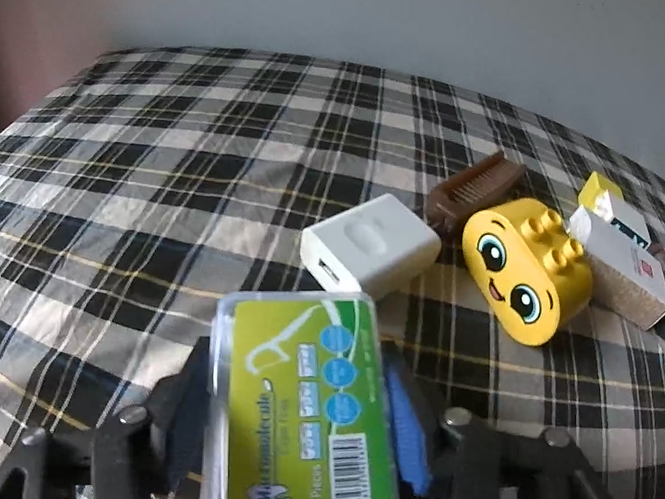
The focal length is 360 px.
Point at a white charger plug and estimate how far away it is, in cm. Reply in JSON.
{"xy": [368, 251], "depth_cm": 13.1}
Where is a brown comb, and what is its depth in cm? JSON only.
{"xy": [475, 188], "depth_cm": 17.2}
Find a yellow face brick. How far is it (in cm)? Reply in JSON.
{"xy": [525, 272], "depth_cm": 11.8}
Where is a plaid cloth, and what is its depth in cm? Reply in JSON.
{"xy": [105, 222], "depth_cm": 16.2}
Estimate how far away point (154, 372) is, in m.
0.117
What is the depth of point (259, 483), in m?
0.076
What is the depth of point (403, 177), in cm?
19.4
